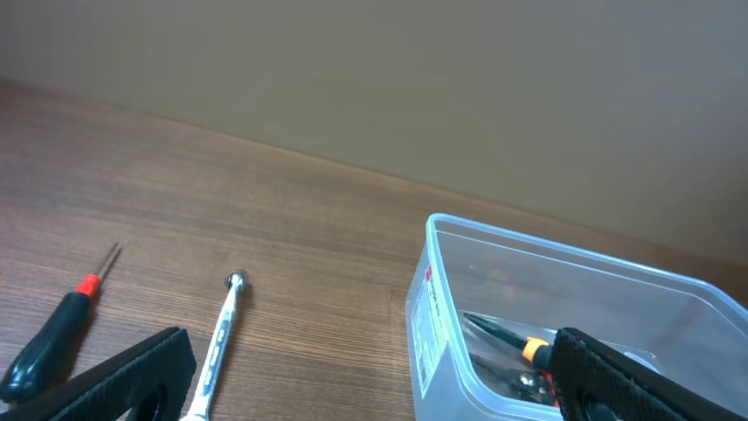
Looking at a see-through print of this image from behind, is the screwdriver at (x=37, y=366) to the left or right of the wrench at (x=237, y=278)?
right
Suppose a depth-based mist overlay is applied to the picture. Which of the wrench at (x=237, y=278) or the screwdriver at (x=37, y=366) would be hidden less by the mist?
the screwdriver
Which side of the image centre has room free of the wrench at (x=237, y=278), right or left?
right
To bring the screwdriver at (x=37, y=366) within the gripper's grasp, should the gripper travel toward the camera image's left side?
yes
